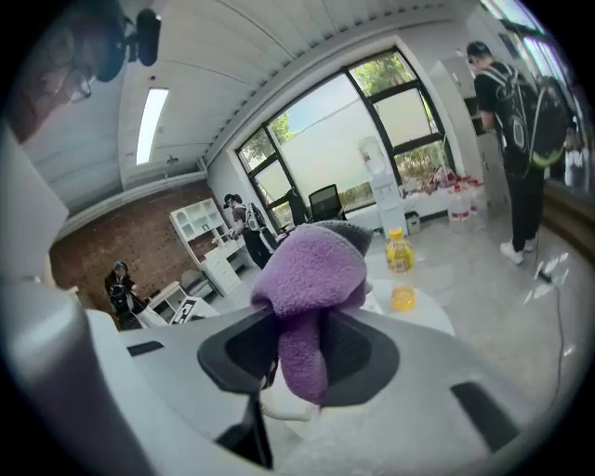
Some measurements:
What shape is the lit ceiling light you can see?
A long, thin rectangle
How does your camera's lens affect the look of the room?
Fisheye distortion, with dark corners
From where the camera stands, is point (293, 153) or point (347, 150) closer?
point (347, 150)
point (384, 221) vs the purple fleece cloth at (311, 271), which is further away
point (384, 221)
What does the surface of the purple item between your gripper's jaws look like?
It has a soft, fuzzy, fleece-like texture.
Point (378, 251) and point (313, 323): which is further from the camera?
point (378, 251)
